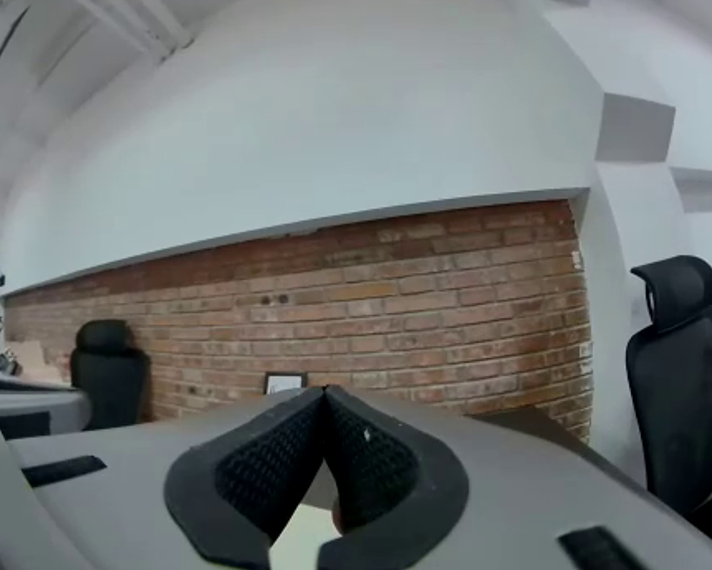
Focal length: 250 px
**Question:** Which of these two is further from the camera: the spot at pixel (432, 383), the spot at pixel (164, 285)?
Options: the spot at pixel (432, 383) | the spot at pixel (164, 285)
**Answer:** the spot at pixel (164, 285)

**Question:** How far is the spot at pixel (477, 357) from me, looking through this camera?
Options: 74.7 cm | 40.7 cm
**Answer:** 74.7 cm

**Question:** camera to the spot at pixel (313, 289) distance pls
Options: 46.6 cm | 83.6 cm | 150.0 cm | 269.1 cm
**Answer:** 83.6 cm

**Question:** Measure the spot at pixel (423, 274) to the spot at pixel (313, 289), straight line.
Options: 71.4 cm | 50.9 cm | 100.3 cm | 36.2 cm
**Answer:** 36.2 cm

**Question:** What's the straight distance from the spot at pixel (151, 257) over to the spot at pixel (519, 269)?
Options: 139.9 cm | 75.5 cm
**Answer:** 139.9 cm

**Question:** More than 53 cm between the camera and the spot at pixel (151, 257)?
Options: Yes | No
**Answer:** Yes

**Question:** The spot at pixel (423, 274) — depth?
Options: 38.7 cm | 79.1 cm | 19.0 cm
**Answer:** 79.1 cm

